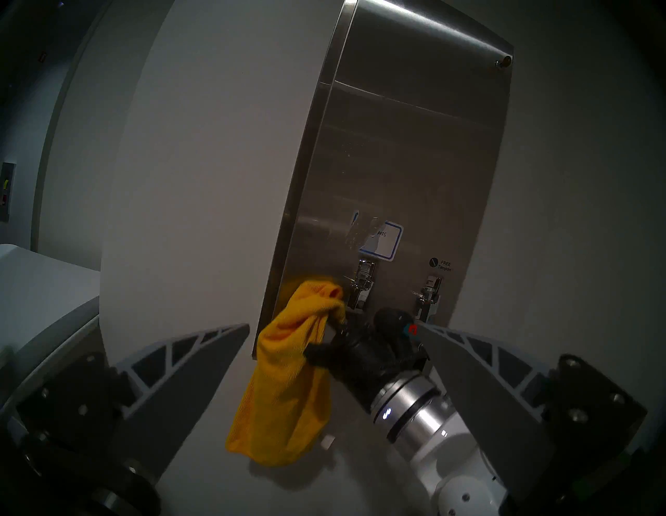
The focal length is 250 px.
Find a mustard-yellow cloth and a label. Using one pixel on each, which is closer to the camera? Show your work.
Mustard-yellow cloth: at (283, 412), depth ≈ 29.7 cm
Label: at (380, 246), depth ≈ 38.7 cm
Depths: 29.7 < 38.7
Closer: mustard-yellow cloth
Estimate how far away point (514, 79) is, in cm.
43.3
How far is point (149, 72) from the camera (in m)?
0.32
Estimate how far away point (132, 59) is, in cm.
51.3
